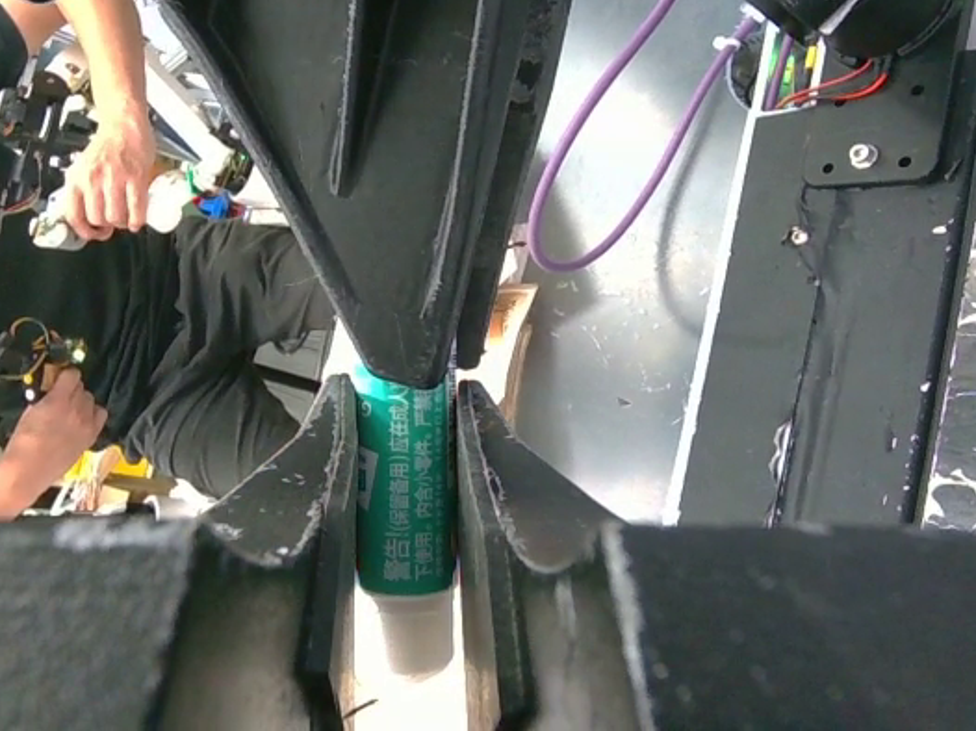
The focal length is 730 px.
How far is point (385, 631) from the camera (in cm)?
12.5
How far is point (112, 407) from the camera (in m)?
1.014
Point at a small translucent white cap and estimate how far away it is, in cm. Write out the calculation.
Pixel: (418, 620)
Opposite edges: (411, 597), (417, 680)
Span in pixels = sqrt((417 - 411)^2 + (680 - 597)^2) = 83 px
Real span: about 1.5 cm
Distance = focal length * real span / span in pixels = 730 * 1.5 / 83 = 13.2 cm
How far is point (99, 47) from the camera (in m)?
0.760
